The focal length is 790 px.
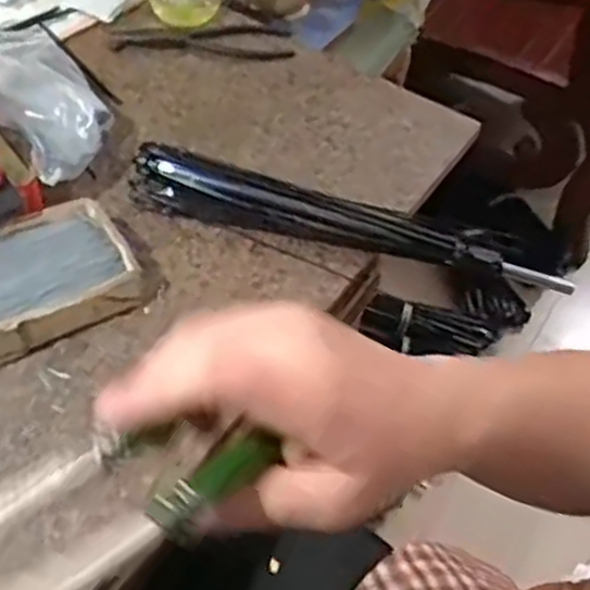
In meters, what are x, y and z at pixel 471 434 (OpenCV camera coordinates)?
(0.067, 0.053, 0.304)

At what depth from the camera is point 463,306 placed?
1497 mm

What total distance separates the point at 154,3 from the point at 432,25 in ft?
2.837

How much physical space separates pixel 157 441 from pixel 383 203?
0.448 m

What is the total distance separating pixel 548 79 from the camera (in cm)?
151.4

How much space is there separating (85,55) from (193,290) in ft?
1.033

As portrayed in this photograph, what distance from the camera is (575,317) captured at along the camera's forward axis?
190.8 cm

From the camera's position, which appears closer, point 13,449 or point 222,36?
point 13,449

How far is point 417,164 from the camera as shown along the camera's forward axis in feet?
2.316

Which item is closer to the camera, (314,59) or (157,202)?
(157,202)

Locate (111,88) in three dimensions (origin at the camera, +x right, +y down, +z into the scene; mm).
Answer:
(-171, -193, 726)

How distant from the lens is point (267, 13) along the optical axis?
893 mm

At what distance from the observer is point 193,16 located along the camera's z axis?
2.727 feet

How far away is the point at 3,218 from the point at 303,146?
0.878 feet

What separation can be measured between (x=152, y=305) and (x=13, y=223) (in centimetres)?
11.4

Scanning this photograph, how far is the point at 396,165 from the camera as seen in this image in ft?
2.306

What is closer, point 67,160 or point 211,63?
point 67,160

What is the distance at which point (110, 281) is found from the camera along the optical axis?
533 millimetres

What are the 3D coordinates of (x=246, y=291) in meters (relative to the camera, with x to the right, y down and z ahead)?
(-0.037, -0.003, 0.592)

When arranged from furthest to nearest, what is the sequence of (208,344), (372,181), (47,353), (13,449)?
(372,181) > (47,353) > (13,449) > (208,344)

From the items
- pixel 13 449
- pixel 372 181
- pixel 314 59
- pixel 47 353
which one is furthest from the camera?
pixel 314 59

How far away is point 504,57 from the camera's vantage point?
62.38 inches

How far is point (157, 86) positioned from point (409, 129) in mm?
239
